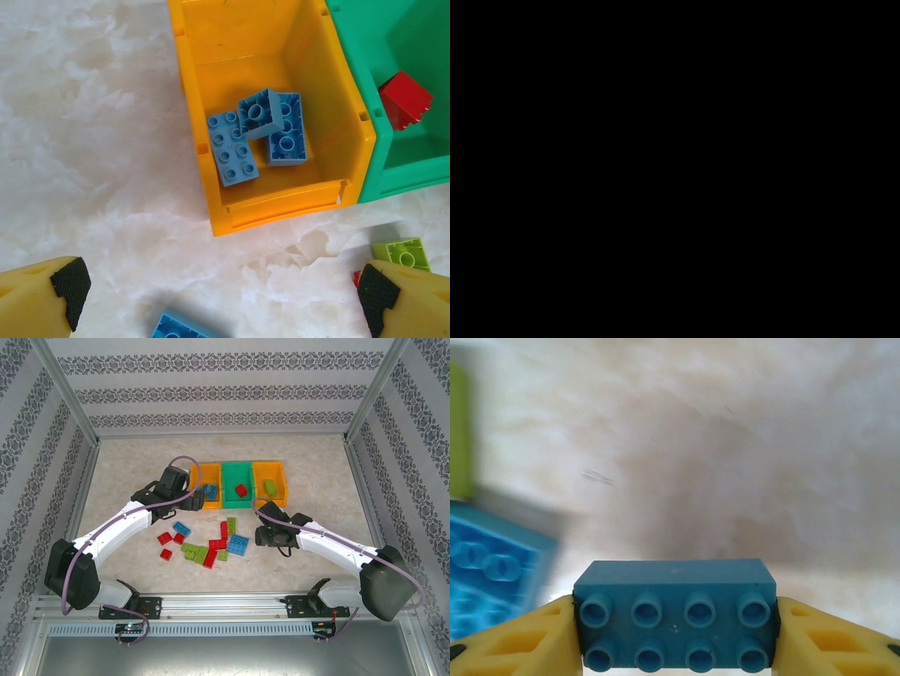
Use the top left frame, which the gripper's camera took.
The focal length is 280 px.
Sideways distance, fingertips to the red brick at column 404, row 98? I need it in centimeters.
Close to 16.3 centimeters right.
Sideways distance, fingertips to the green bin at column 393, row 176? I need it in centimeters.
Close to 13.6 centimeters right.
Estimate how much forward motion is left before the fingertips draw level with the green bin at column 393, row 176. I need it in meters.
Something like 0.125 meters.
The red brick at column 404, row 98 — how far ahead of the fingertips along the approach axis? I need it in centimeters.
18.1 centimeters from the fingertips.
